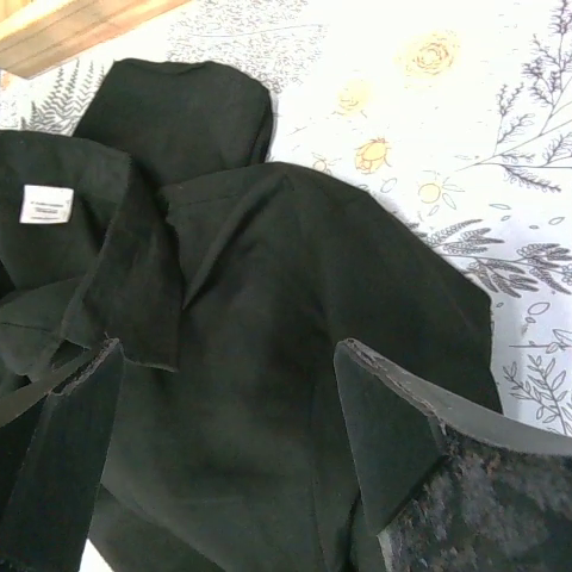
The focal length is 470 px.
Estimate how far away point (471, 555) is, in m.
0.070
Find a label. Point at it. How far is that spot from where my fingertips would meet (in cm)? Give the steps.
Where the fingertips would meet: at (229, 349), depth ≈ 14.9 cm
Label: at (45, 205), depth ≈ 32.0 cm
Ahead = object depth - fingertip depth = 32.0 - 14.9 = 17.1 cm
Right of the fingertips ≈ -12.7 cm
Down from the fingertips ≈ -7.8 cm
Total distance = sqrt(ahead^2 + right^2 + down^2) = sqrt(17.1^2 + (-12.7)^2 + (-7.8)^2) = 22.7 cm
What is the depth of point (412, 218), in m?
0.242
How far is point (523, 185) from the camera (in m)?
0.216
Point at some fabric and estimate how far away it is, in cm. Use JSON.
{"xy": [229, 279], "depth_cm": 27.0}
